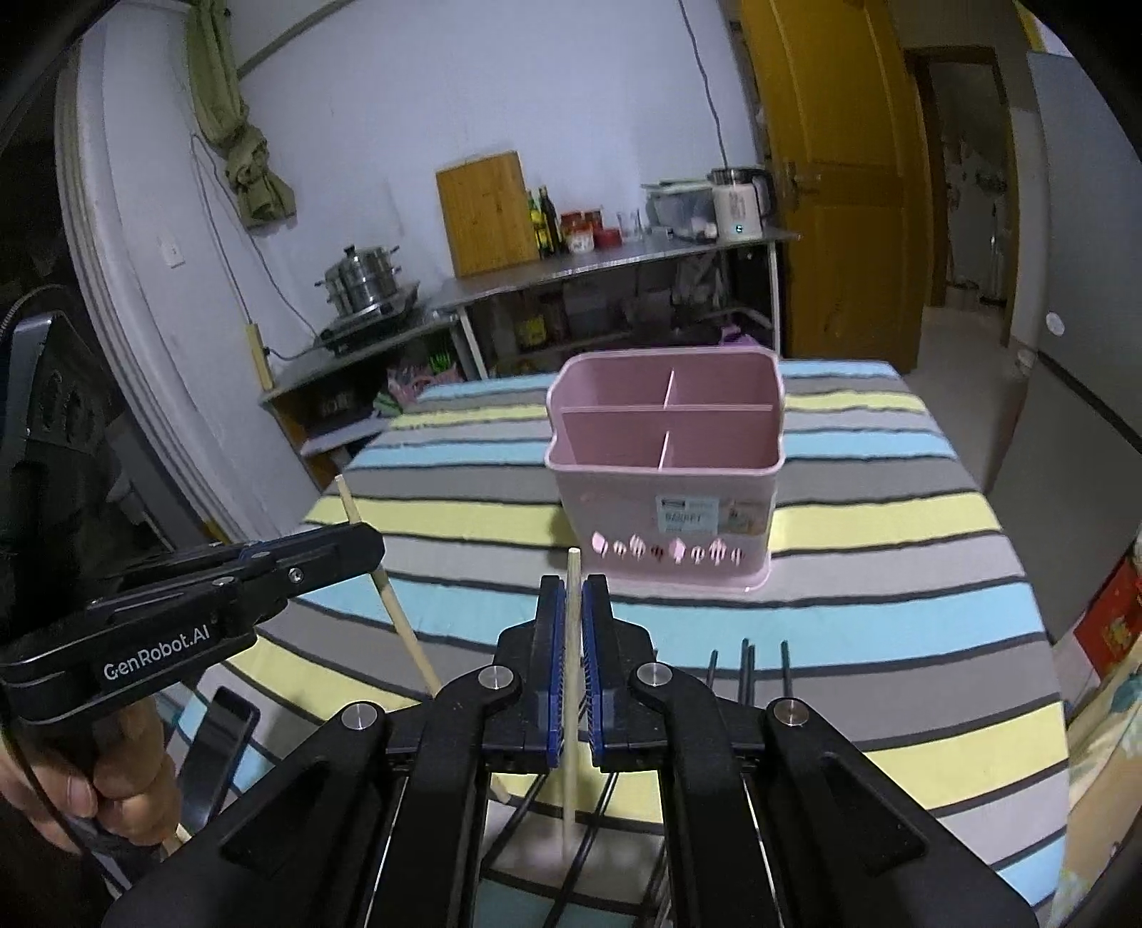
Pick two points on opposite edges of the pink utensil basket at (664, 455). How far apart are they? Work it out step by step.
Physical size ≈ 16.7 cm
Opposite edges: (664, 349), (664, 582)
Size in pixels = 582 - 349 = 233 px
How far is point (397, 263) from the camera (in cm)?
145.3
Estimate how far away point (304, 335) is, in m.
1.481
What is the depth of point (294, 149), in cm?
107.6
